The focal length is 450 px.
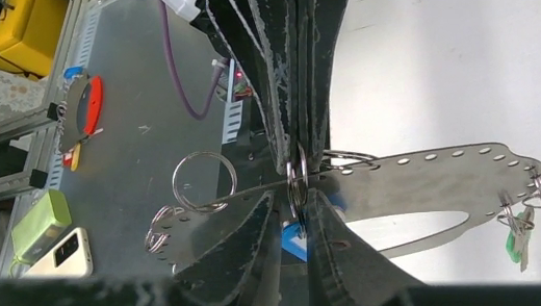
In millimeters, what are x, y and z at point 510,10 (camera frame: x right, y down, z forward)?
(235, -139, 422)

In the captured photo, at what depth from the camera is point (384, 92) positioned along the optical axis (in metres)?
0.469

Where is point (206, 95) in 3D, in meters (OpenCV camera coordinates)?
(-0.087, -0.079, 0.621)

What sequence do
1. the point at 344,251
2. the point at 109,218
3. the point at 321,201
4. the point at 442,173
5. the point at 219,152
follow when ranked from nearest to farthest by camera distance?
the point at 344,251 < the point at 321,201 < the point at 442,173 < the point at 219,152 < the point at 109,218

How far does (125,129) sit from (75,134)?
0.117m

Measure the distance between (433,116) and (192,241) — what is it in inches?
12.85

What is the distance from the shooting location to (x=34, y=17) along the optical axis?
2.207 m

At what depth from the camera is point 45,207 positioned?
2.263 ft

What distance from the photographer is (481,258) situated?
1.189 ft

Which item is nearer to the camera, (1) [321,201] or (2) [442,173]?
(1) [321,201]

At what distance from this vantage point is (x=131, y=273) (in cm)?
58.1

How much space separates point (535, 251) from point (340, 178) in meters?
0.266

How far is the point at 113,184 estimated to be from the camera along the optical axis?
0.665 metres

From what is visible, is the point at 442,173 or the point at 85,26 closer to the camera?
the point at 442,173

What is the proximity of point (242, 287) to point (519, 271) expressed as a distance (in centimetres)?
34.0

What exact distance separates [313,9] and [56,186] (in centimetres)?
71.3

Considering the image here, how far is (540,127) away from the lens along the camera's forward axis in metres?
0.371

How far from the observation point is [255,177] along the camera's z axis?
522 millimetres

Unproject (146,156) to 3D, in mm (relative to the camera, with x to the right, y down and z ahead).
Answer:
(-175, 5, 647)

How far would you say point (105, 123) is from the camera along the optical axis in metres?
0.731

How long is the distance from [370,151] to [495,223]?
13.8 cm

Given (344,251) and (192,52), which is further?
(192,52)

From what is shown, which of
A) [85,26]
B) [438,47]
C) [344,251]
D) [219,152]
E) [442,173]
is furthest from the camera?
[85,26]
